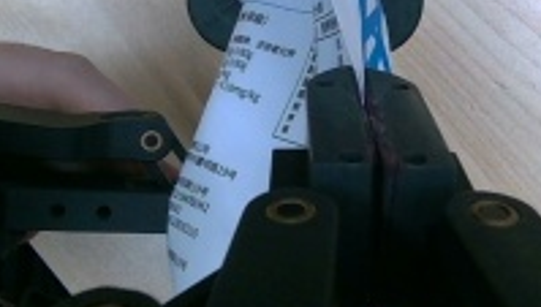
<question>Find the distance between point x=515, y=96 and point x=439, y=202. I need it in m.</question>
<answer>0.200</answer>
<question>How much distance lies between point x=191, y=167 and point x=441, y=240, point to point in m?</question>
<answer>0.073</answer>
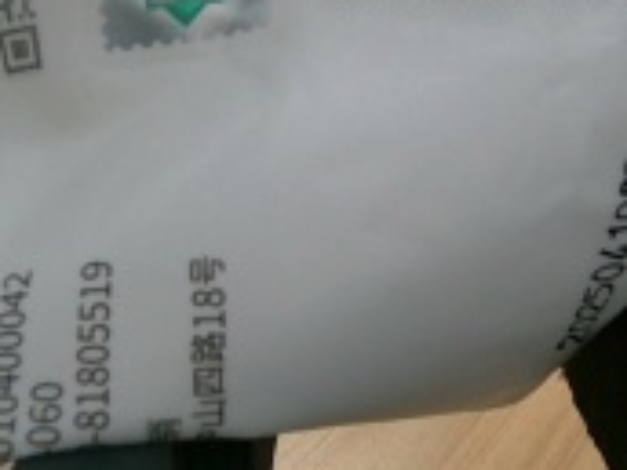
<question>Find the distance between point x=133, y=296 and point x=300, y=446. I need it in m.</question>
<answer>0.164</answer>
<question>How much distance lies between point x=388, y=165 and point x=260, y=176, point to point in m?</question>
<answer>0.009</answer>
